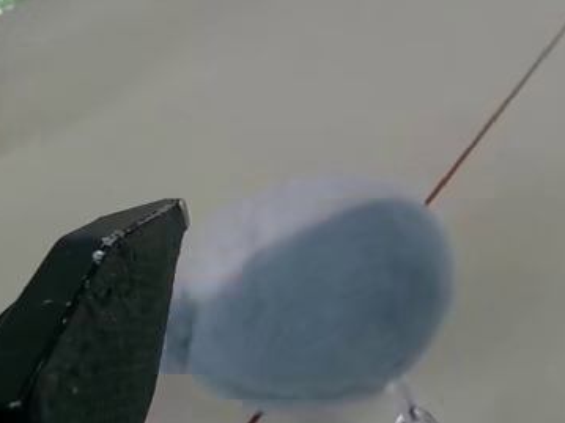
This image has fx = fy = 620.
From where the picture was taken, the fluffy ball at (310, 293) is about 21 cm away.
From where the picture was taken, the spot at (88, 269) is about 7 cm away.
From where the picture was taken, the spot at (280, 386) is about 19 cm away.
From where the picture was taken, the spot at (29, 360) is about 6 cm away.
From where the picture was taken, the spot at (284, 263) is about 22 cm away.
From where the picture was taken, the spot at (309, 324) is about 20 cm away.
